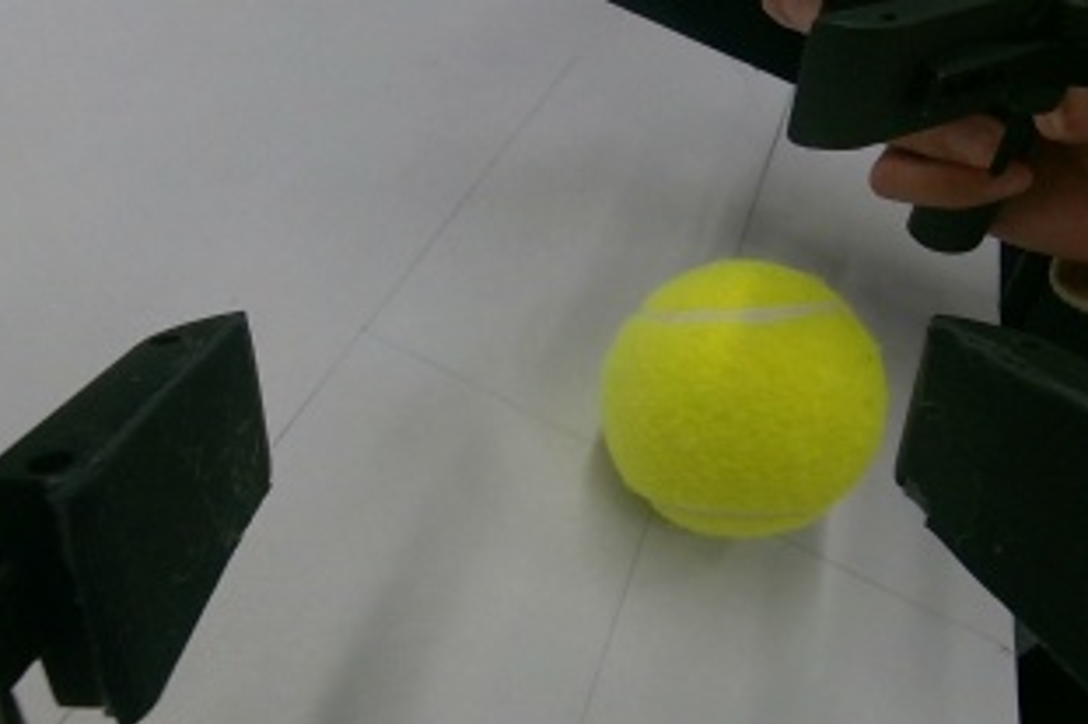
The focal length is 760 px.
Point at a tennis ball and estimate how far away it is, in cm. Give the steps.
Position in the image: (743, 375)
Endpoints: (643, 500), (841, 302)
Apparent size = sqrt((841 - 643)**2 + (500 - 302)**2) = 280 px
Real size ~ 6.2 cm
Depth = focal length * real size / apparent size = 760 * 6.2 / 280 = 16.8 cm
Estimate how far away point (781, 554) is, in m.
0.20
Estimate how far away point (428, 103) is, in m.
0.28
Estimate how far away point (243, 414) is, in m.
0.09
